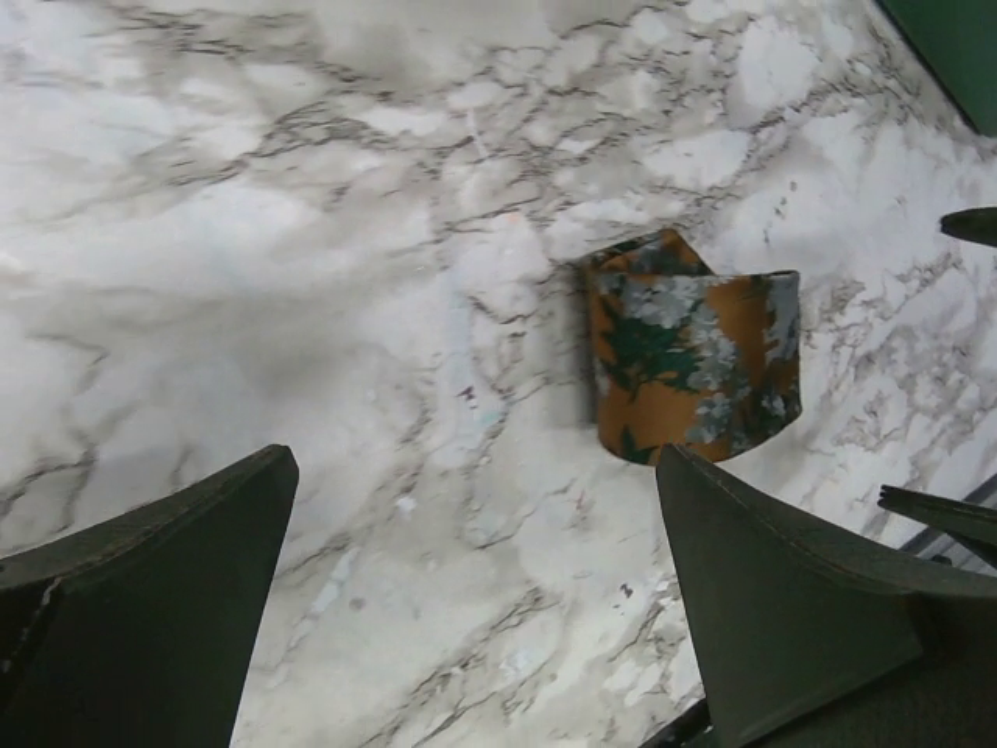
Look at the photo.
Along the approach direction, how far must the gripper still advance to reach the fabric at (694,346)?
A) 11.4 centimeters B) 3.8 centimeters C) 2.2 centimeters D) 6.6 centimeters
D
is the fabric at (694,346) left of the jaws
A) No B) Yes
A
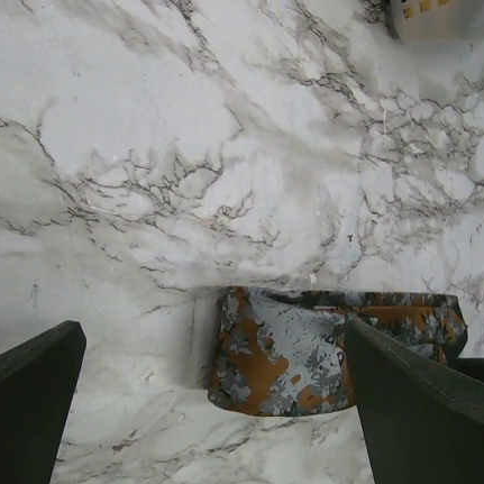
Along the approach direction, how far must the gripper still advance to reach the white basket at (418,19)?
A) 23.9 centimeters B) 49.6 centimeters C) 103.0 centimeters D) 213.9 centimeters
A
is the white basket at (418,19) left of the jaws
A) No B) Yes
A
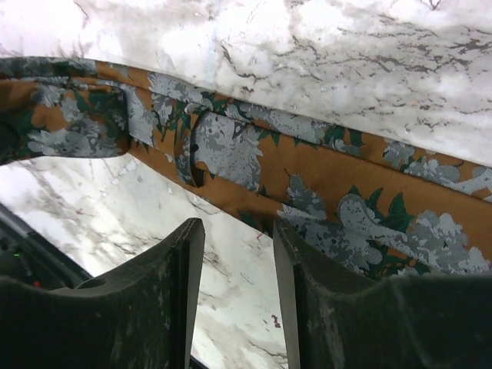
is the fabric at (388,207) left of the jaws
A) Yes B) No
B
